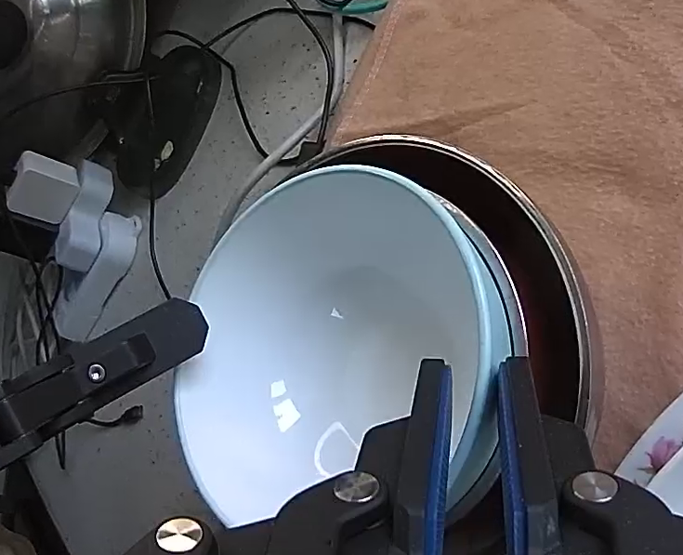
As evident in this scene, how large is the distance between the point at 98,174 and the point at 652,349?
42.8 centimetres

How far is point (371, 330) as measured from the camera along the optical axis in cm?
17.4

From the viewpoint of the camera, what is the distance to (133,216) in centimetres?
46.9

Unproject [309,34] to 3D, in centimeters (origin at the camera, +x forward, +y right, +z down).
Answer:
(37.5, -2.7, -16.6)

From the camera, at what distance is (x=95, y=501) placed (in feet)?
1.468

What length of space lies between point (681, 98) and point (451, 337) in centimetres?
12.8

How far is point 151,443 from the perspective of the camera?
40.3cm

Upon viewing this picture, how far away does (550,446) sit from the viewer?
0.088 m

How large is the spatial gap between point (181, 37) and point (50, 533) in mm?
505

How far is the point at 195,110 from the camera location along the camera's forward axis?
425mm

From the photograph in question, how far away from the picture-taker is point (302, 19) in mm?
384

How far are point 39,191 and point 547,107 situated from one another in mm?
381

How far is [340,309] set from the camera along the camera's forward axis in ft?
0.596

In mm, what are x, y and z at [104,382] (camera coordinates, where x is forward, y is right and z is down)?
(155, -70, 31)

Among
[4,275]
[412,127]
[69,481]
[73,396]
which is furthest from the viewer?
[4,275]

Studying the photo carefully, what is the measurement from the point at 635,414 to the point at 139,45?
519 mm

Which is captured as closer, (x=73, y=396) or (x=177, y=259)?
(x=73, y=396)

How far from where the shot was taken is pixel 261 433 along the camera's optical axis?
7.12 inches

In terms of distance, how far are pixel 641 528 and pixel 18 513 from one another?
69.8cm

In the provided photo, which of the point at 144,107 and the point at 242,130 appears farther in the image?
the point at 144,107

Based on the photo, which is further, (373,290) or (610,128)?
(610,128)

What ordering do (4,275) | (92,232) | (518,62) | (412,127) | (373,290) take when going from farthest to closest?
1. (4,275)
2. (92,232)
3. (412,127)
4. (518,62)
5. (373,290)

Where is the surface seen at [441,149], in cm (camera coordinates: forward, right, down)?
(16.1, 2.8, -3.7)
